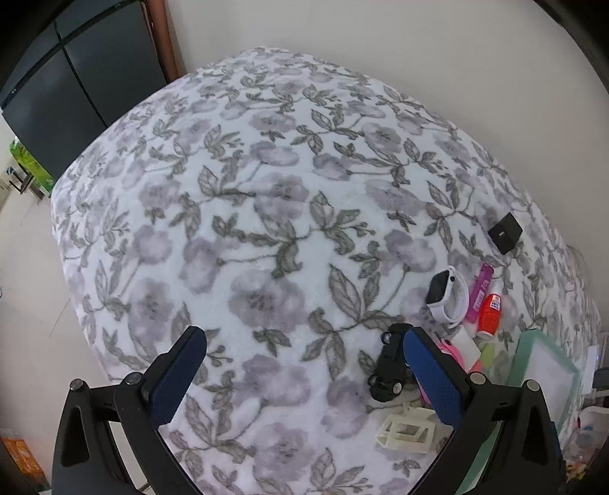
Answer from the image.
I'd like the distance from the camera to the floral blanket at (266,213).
Around 26.0 centimeters
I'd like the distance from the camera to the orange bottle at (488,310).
Around 20.9 centimeters
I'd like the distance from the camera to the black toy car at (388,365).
Around 19.2 centimeters
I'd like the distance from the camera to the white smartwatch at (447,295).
Around 19.9 centimeters
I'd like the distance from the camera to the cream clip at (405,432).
Around 16.8 centimeters
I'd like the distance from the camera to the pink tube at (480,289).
Around 22.3 centimeters
